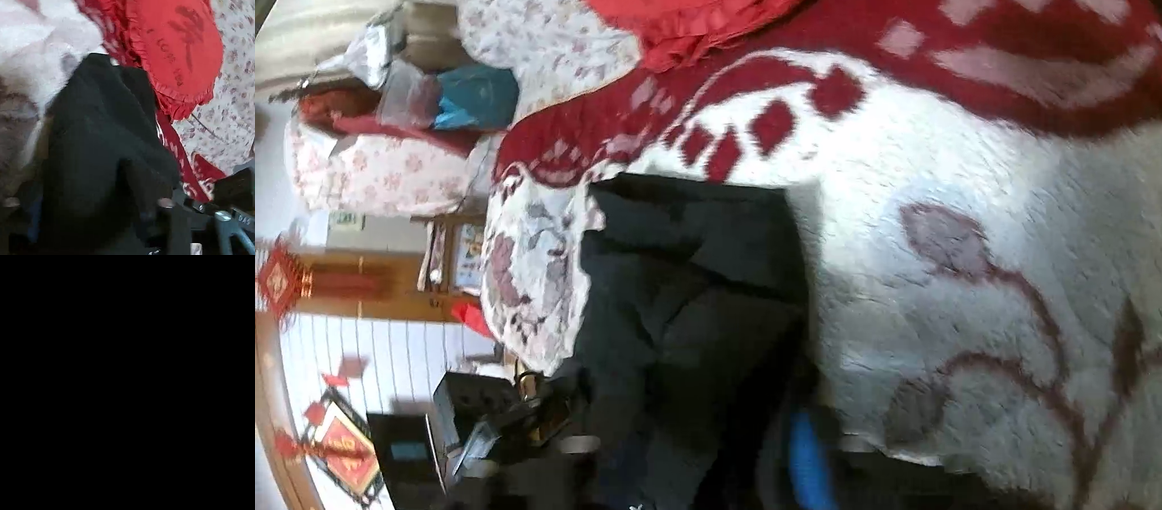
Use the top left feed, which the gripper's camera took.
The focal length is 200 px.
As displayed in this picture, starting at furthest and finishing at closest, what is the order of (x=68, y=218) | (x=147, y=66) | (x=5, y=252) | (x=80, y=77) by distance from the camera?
(x=147, y=66), (x=80, y=77), (x=68, y=218), (x=5, y=252)

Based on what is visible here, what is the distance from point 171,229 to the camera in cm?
6.8

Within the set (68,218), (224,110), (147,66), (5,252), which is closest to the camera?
(5,252)

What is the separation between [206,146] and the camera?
2.556ft

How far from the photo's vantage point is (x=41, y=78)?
120mm

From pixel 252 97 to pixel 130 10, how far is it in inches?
27.48

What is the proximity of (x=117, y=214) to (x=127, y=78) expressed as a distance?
0.125 metres

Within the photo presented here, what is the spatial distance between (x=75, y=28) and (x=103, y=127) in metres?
0.108

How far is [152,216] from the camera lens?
76 millimetres

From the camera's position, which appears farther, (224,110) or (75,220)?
(224,110)

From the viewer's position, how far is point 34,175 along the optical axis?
0.332ft

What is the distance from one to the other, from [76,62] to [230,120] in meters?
0.811

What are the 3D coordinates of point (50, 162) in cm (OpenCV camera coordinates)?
(-4.2, 2.0, 10.2)

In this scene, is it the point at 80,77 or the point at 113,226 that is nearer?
the point at 113,226

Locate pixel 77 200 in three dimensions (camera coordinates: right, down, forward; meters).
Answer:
(-0.025, 0.039, 0.098)

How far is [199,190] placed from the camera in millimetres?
563

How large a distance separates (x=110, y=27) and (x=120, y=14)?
0.062 m

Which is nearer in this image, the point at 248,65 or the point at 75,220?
the point at 75,220

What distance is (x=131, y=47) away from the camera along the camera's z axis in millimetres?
298

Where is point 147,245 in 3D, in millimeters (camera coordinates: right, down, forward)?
(11, 48, 71)

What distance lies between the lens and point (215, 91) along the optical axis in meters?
0.654

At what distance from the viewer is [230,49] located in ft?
1.879

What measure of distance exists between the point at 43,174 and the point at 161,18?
0.314 metres
